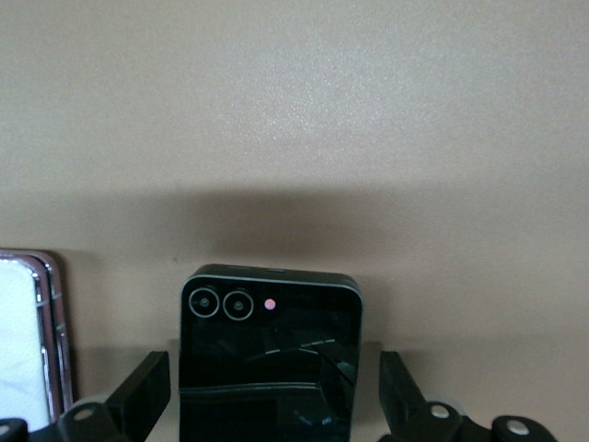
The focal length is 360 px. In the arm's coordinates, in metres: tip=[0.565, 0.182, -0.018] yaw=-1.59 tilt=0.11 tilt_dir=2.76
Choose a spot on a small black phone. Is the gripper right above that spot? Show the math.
Small black phone: pixel (269, 354)
Going straight down, the gripper lands at: (274, 359)
Error right in the image: about 0.001 m
Error up in the image: about 0.017 m
Image right, in the arm's axes = (cos(yaw), sin(yaw)) = (cos(-1.59), sin(-1.59)) = (-0.019, -1.000)
Image up, in the arm's axes = (-sin(yaw), cos(yaw)) = (1.000, -0.019)
Move = error right * image right + error up * image up = 0.001 * (-0.019, -1.000) + 0.017 * (1.000, -0.019) = (0.017, -0.001) m
Target = tip + move = (0.565, 0.182) + (0.017, -0.001) = (0.582, 0.181) m
Length of the move = sqrt(0.017^2 + (-0.001)^2) = 0.017 m
Lined up (within 0.02 m)? 0.017 < 0.02, so yes
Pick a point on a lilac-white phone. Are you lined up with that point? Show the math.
Lilac-white phone: pixel (27, 342)
Going straight down, the gripper lands at: (274, 359)
Error right in the image: about -0.094 m
Error up in the image: about 0.022 m
Image right, in the arm's axes = (cos(yaw), sin(yaw)) = (cos(-1.59), sin(-1.59)) = (-0.019, -1.000)
Image up, in the arm's axes = (-sin(yaw), cos(yaw)) = (1.000, -0.019)
Move = error right * image right + error up * image up = -0.094 * (-0.019, -1.000) + 0.022 * (1.000, -0.019) = (0.024, 0.094) m
Target = tip + move = (0.565, 0.182) + (0.024, 0.094) = (0.589, 0.276) m
Length of the move = sqrt(0.024^2 + 0.094^2) = 0.097 m
Lined up (within 0.02 m)? 0.097 >= 0.02, so no
